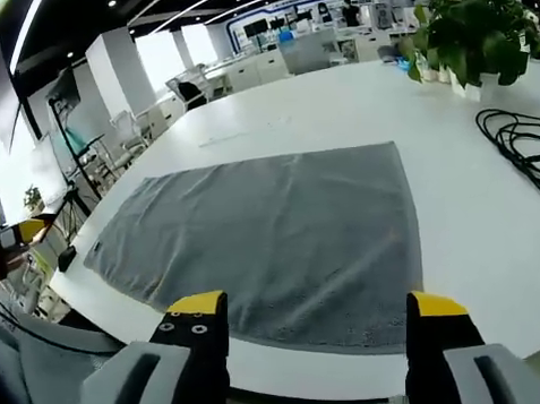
**Which is nearer to the camera, would you say: the spot at pixel column 350, row 51 or the spot at pixel column 215, row 18?**
The spot at pixel column 350, row 51

**Which is nearer to the camera, would you say: the spot at pixel column 309, row 311 or the spot at pixel column 462, row 115?**
The spot at pixel column 309, row 311

**Which is nearer to the camera, would you say: the spot at pixel column 249, row 165 or the spot at pixel column 288, row 18?**
The spot at pixel column 249, row 165

